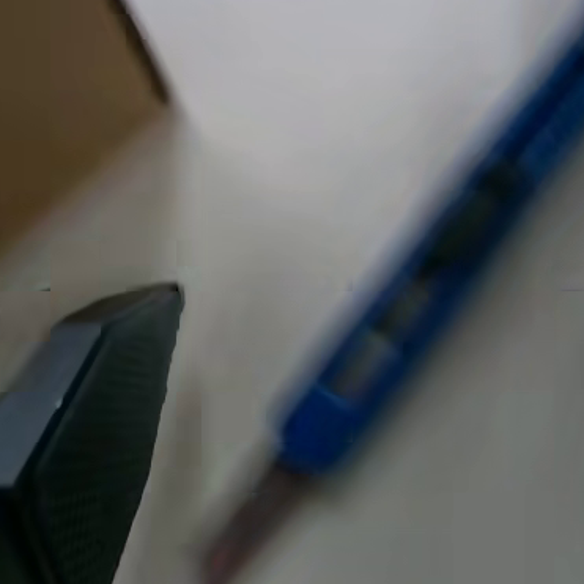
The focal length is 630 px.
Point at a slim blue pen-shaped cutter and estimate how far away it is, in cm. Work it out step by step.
Position in the image: (350, 388)
Endpoints: (394, 266), (455, 313)
Apparent size = √((455 - 394)² + (313 - 266)²) = 77 px
Real size ≈ 1.4 cm
Distance from the camera = focal length × real size / apparent size = 630 × 1.4 / 77 = 11.5 cm
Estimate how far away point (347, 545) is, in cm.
9.9
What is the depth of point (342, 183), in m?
0.133
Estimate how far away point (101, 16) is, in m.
0.124
